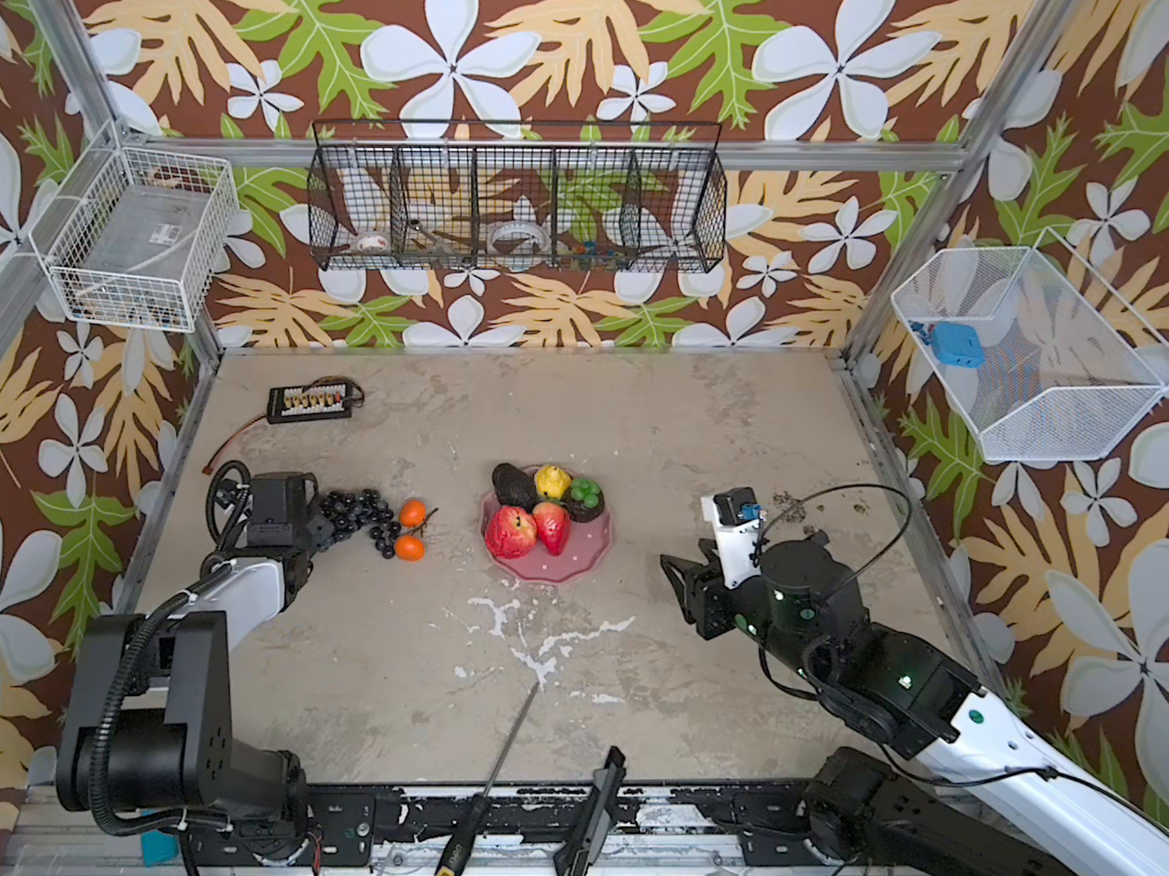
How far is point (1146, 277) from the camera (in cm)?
69.1
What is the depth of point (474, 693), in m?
0.86
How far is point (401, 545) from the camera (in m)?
0.95
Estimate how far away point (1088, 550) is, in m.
0.76
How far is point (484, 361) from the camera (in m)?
1.21
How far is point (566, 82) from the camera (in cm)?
88.5
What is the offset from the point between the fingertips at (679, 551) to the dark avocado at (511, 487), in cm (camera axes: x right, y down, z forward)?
-18.4, -4.9, 22.3
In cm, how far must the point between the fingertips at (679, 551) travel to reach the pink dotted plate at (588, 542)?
23.2
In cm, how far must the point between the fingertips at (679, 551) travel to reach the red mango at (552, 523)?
22.3
